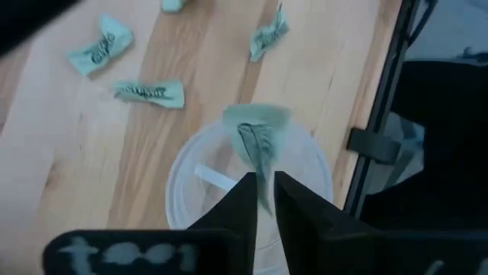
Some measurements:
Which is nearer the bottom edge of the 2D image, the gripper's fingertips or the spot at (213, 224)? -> The spot at (213, 224).
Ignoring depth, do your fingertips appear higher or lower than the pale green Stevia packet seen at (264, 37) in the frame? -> Lower.
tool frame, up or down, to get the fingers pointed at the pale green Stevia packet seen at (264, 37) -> Up.
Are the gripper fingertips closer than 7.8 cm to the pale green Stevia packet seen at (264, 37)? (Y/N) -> N.
